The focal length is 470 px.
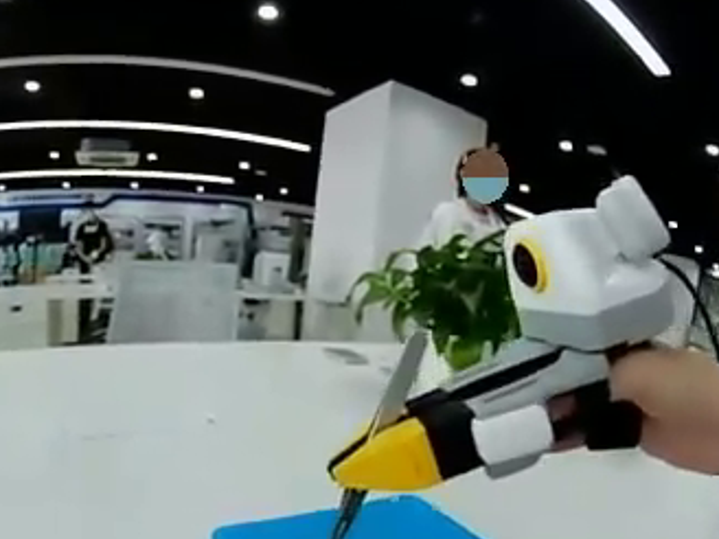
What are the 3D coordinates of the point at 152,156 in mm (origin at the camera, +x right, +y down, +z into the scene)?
(-2272, -1433, 4863)

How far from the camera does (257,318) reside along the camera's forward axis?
3701 mm

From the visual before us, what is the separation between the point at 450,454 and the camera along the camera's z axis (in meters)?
0.18

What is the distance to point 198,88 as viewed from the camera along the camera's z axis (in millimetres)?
3942

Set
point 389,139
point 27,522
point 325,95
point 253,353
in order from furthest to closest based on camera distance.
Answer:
point 325,95 → point 389,139 → point 253,353 → point 27,522

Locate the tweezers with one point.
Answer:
[343,522]

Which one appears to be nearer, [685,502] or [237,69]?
[685,502]

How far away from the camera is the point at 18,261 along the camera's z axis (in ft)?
13.30

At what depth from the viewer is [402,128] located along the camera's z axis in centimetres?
326.3

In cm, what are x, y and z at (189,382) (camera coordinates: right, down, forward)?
(-29.3, 18.6, 74.3)

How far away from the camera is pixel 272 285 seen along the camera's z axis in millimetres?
3470

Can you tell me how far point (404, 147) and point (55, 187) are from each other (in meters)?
3.95

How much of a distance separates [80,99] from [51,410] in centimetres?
439.0

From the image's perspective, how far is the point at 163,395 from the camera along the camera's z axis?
65.1cm

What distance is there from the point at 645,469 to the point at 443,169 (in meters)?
3.01

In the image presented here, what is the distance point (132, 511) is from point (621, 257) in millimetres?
401

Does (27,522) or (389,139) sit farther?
(389,139)

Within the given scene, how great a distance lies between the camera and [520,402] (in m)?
0.18
